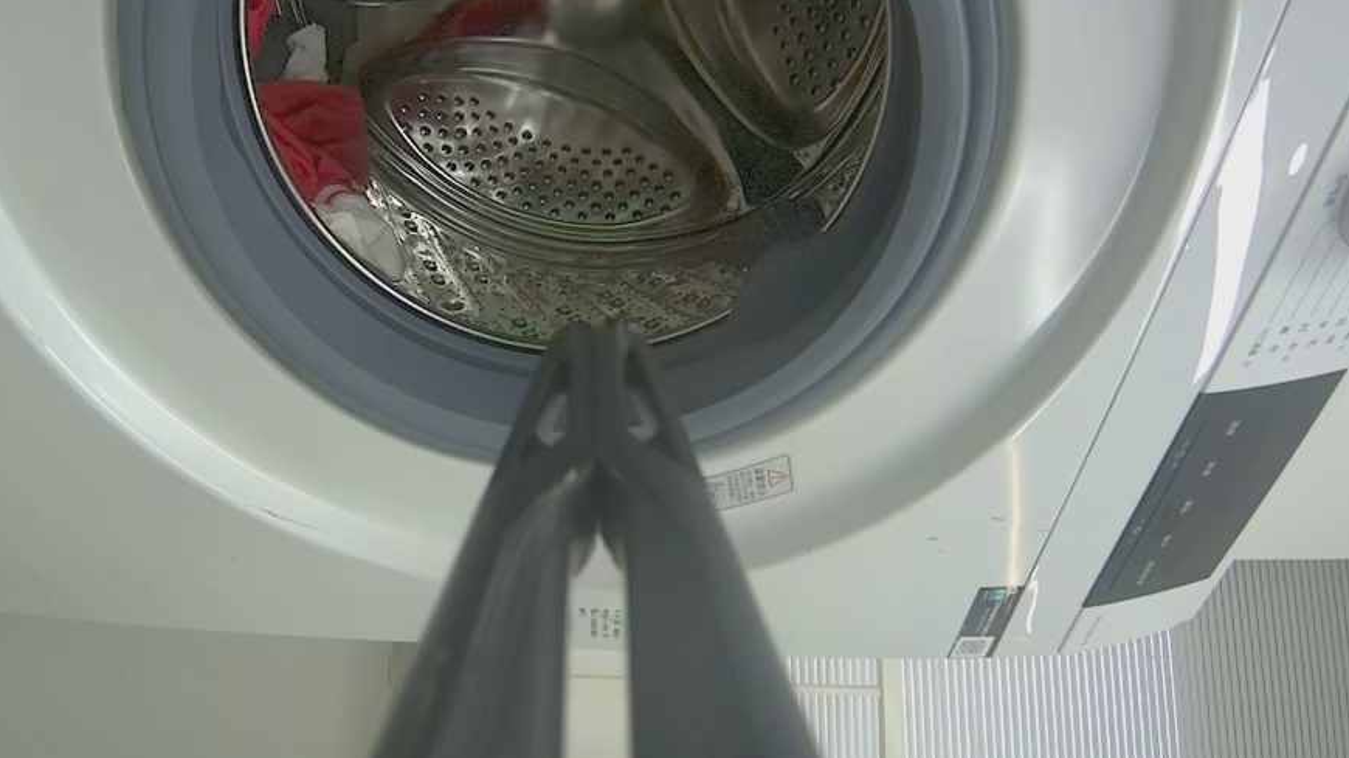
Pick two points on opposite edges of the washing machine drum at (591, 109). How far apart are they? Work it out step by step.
Real size ≈ 33.9 cm
Opposite edges: (124, 109), (1002, 109)
Apparent size = 1002 − 124 = 878 px
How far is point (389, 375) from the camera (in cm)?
37.9
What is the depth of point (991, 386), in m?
0.34
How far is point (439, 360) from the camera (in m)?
0.41
